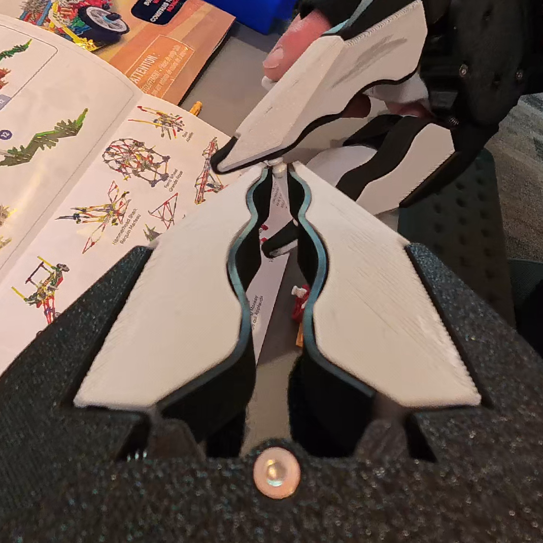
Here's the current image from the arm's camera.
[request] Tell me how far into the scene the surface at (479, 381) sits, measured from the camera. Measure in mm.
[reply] Approximately 69 mm.
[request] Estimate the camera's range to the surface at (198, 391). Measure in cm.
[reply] Approximately 6.9 cm.
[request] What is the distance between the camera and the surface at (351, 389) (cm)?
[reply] Approximately 7.0 cm.
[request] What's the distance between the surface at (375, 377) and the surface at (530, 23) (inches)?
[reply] Approximately 7.7 in.
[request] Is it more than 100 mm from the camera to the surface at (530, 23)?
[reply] Yes.
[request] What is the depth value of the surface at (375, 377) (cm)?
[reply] Approximately 7.0 cm.
